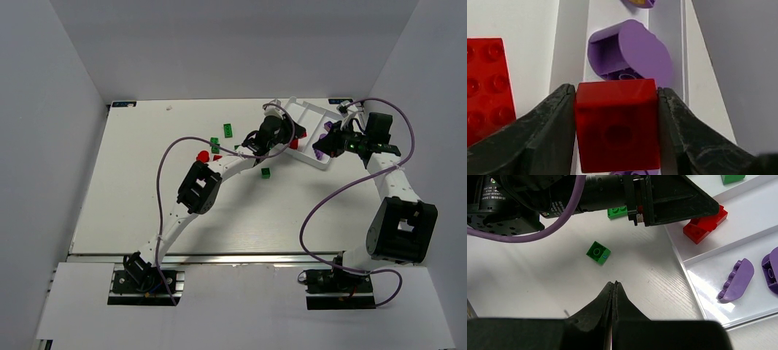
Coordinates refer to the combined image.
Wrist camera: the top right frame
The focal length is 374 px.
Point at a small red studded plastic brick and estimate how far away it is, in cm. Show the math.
Pixel: (617, 130)
Edges: (615, 80), (619, 172)
Size in pixels = sqrt((619 - 615)**2 + (172 - 80)**2) = 92 px
Actual size ~ 3.5 cm
Distance = focal length * actual size / size in pixels = 374 * 3.5 / 92 = 14.2 cm
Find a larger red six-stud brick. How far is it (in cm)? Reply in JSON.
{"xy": [477, 92], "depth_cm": 17.7}
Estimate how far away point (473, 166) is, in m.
0.07
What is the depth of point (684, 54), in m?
0.31
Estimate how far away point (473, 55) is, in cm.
17.7
